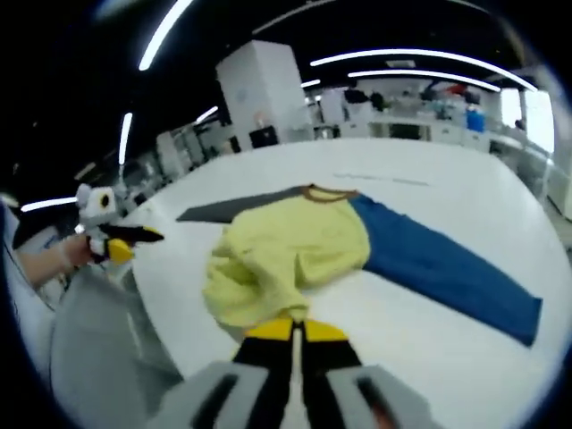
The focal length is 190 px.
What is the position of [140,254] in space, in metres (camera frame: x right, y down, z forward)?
(-0.491, 0.070, 0.450)

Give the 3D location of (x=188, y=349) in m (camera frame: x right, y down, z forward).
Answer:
(-0.142, 0.157, 0.186)

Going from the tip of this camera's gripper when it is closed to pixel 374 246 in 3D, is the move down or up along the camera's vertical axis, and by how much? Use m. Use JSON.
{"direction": "up", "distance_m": 0.035}

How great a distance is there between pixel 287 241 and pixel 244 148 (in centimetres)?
323.9

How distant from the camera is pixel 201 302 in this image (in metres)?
0.25

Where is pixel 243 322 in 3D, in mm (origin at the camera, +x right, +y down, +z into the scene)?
(-56, 100, 186)

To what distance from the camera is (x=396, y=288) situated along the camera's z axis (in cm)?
19.9

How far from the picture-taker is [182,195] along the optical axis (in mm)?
878

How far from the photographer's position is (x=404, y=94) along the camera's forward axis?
12.235 ft

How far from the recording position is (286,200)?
45.4cm

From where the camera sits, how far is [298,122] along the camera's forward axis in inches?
101.28

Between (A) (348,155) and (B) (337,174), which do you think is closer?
(B) (337,174)

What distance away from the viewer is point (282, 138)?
263.6 cm

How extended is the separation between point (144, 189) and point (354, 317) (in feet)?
19.34

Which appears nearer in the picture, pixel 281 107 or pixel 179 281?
pixel 179 281

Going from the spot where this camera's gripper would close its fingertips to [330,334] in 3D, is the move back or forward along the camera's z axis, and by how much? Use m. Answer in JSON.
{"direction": "back", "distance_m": 0.039}

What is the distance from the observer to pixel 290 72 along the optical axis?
2400 mm

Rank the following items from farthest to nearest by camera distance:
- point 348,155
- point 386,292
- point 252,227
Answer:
point 348,155
point 252,227
point 386,292

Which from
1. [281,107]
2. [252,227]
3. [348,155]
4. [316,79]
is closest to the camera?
[252,227]

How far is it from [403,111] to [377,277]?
404.2 centimetres

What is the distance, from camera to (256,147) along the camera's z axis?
8.750ft

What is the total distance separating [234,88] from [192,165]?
3411mm

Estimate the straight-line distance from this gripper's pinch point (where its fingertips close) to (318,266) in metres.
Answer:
0.12

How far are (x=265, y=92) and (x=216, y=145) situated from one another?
3434 millimetres

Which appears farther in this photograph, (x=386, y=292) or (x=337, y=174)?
(x=337, y=174)

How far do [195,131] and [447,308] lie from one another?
653.8 centimetres

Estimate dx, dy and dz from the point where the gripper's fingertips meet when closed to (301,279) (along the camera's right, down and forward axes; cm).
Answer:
(-0.2, 0.5, 10.7)
